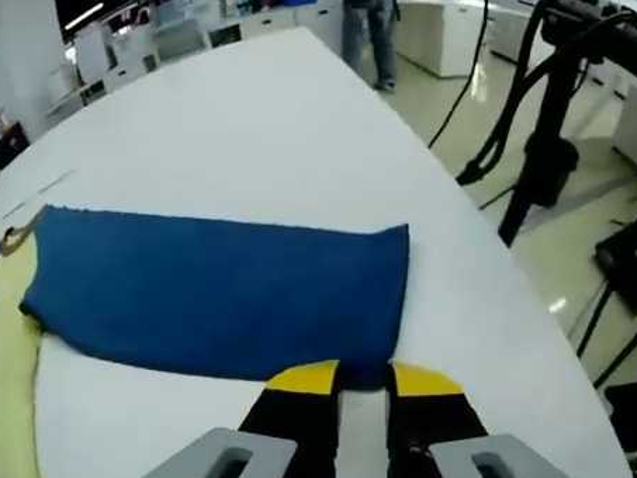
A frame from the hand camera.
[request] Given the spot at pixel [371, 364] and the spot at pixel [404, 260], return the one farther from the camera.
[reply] The spot at pixel [404, 260].
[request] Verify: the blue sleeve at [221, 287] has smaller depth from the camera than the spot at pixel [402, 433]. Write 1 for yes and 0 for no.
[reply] 0
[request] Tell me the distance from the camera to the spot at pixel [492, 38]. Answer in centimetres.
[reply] ~256.0 centimeters.
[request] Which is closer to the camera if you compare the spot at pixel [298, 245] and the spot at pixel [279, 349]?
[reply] The spot at pixel [279, 349].
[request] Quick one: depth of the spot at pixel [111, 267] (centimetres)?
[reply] ~19.4 centimeters.
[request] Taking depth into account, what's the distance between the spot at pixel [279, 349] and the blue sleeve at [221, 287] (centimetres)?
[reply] ~5.4 centimeters.
